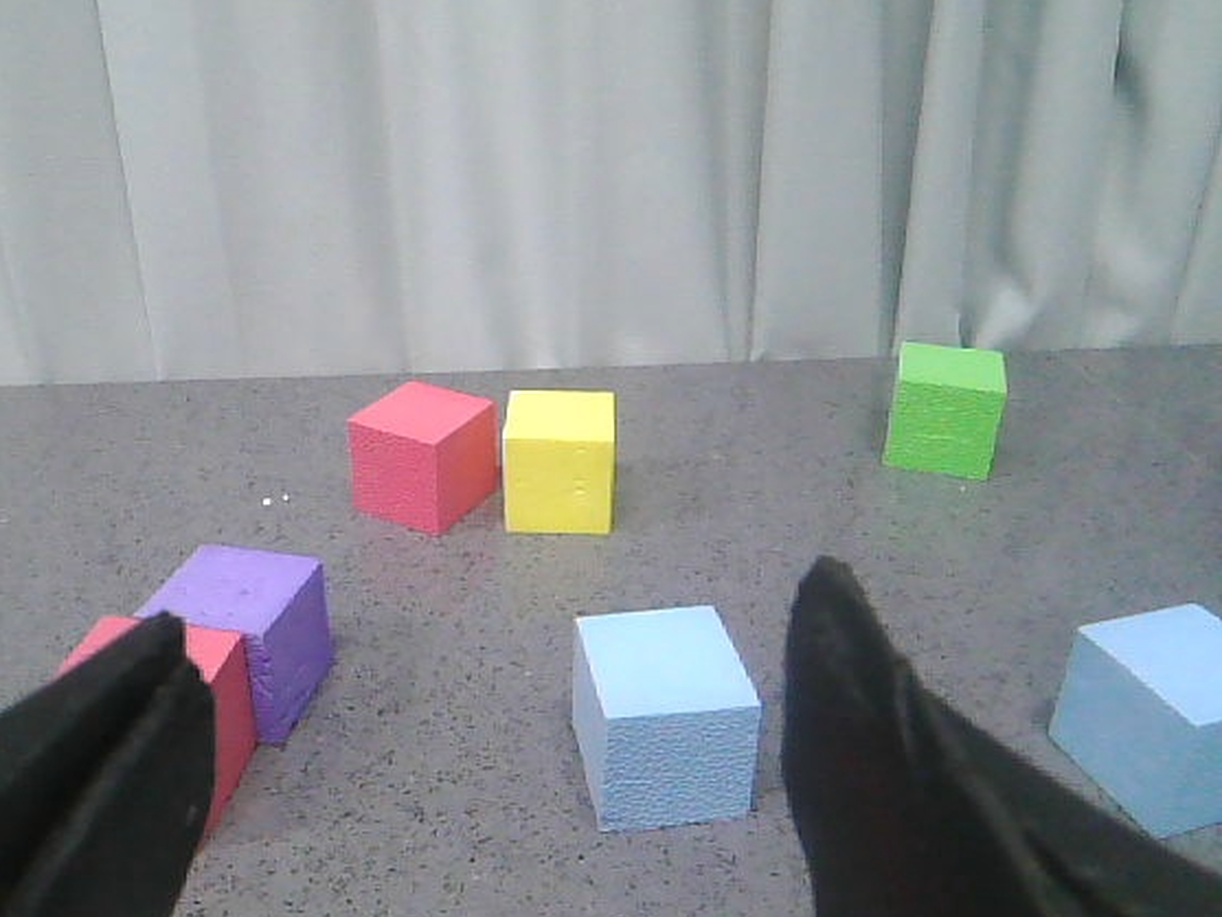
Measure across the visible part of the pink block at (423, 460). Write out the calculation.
Physical size ≈ 8.6 cm
Edge pixels: (423, 385), (423, 529)
Size in pixels = 529 − 385 = 144 px
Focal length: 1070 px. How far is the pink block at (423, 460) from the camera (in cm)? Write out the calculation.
Depth = focal length × physical size ÷ size in pixels = 1070 × 8.6 ÷ 144 = 63.9 cm
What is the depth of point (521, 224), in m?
0.762
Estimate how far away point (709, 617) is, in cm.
44.2
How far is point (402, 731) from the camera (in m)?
0.470
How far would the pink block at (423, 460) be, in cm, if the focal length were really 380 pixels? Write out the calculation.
Depth = focal length × physical size ÷ size in pixels = 380 × 8.6 ÷ 144 = 22.7 cm
